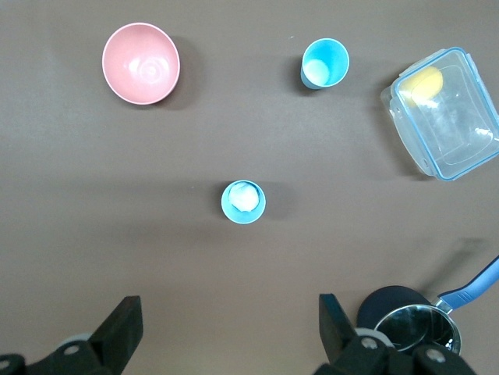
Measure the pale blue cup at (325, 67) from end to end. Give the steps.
True size ≈ 8.1 cm
Opposite edges: (325, 38), (325, 87)
Size in pixels = 87 − 38 = 49 px
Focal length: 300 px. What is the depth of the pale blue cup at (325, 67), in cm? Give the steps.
Depth = focal length × true size / size in pixels = 300 × 8.1 / 49 = 49.6 cm
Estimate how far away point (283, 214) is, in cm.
60.9
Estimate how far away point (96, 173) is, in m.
0.599
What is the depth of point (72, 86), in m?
0.573
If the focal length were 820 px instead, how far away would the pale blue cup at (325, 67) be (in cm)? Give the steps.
Depth = focal length × true size / size in pixels = 820 × 8.1 / 49 = 135.6 cm
